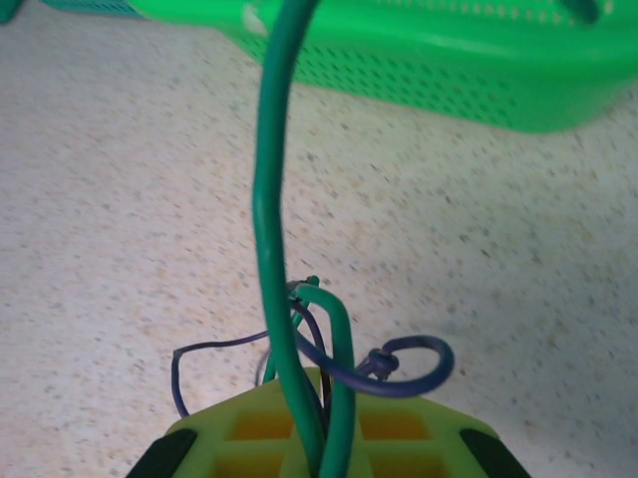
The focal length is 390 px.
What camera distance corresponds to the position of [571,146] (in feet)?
0.58

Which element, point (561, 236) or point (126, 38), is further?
point (126, 38)

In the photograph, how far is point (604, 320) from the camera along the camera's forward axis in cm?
15.6

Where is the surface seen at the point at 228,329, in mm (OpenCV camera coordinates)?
(-50, 47, 213)

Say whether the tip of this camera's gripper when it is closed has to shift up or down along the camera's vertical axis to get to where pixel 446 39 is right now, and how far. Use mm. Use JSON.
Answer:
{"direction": "up", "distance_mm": 90}

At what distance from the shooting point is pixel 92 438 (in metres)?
0.22

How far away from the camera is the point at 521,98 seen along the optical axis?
142 millimetres

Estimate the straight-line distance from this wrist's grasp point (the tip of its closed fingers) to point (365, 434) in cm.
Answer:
2.2

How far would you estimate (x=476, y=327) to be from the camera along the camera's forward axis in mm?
171

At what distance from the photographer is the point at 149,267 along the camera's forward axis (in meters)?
0.24

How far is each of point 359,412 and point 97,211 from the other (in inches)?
10.59

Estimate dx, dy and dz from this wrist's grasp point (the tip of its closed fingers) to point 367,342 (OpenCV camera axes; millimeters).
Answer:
(21, 13, 93)

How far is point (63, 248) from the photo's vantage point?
0.908ft

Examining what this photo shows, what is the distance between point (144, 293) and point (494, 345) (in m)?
0.20

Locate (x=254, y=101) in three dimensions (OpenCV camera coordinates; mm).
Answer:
(-43, -92, 253)

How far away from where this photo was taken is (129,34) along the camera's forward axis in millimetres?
322

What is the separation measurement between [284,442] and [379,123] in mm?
188

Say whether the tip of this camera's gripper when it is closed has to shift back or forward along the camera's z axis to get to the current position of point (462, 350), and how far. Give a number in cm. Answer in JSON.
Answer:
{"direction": "forward", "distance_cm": 7.8}

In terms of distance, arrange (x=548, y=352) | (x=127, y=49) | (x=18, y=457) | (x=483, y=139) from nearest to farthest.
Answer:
1. (x=548, y=352)
2. (x=483, y=139)
3. (x=18, y=457)
4. (x=127, y=49)

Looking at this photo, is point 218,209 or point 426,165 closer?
point 426,165

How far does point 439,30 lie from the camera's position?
0.351ft

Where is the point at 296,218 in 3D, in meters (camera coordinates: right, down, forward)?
(-0.013, -0.014, 0.218)

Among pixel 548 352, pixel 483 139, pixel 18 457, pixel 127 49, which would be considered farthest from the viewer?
pixel 127 49

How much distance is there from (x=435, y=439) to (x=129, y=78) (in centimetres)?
33.9

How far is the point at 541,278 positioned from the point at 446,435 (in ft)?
0.43
